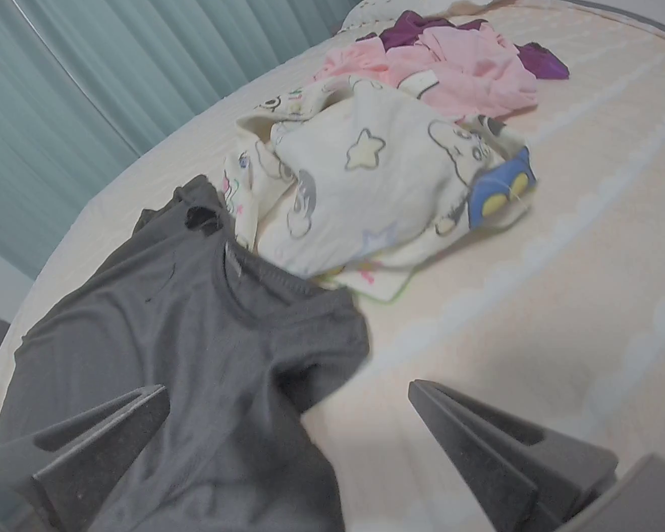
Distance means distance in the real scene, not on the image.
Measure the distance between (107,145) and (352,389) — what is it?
1796 millimetres

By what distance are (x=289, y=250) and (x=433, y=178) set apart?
0.270 feet

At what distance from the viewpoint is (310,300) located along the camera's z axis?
0.144m

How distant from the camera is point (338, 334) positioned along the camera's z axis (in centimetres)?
13.7

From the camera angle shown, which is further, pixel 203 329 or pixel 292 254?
pixel 203 329

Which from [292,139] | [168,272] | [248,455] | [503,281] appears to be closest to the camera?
[248,455]

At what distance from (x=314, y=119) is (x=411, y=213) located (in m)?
0.095

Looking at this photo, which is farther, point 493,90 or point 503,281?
point 493,90

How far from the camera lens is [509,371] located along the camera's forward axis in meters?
0.103

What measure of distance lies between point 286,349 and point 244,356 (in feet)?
0.100

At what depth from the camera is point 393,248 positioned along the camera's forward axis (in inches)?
5.28

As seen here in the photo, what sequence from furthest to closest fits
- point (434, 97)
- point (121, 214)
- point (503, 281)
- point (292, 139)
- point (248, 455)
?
point (121, 214) → point (434, 97) → point (292, 139) → point (503, 281) → point (248, 455)

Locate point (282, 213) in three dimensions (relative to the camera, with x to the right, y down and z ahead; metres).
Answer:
(-0.031, -0.033, 0.159)

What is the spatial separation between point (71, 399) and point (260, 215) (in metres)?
0.270

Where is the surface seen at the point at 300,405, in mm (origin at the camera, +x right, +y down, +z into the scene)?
(-14, 71, 124)

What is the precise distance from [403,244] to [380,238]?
1.4 cm

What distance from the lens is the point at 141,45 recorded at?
2.730 ft

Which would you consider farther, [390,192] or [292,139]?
[292,139]

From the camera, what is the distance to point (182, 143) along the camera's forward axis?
0.648m

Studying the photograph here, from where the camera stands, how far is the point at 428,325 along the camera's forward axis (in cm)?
13.1

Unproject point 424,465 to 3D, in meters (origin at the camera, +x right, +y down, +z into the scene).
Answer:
(0.041, 0.081, 0.092)

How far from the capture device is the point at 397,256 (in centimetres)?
13.7

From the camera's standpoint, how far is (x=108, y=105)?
0.946 metres
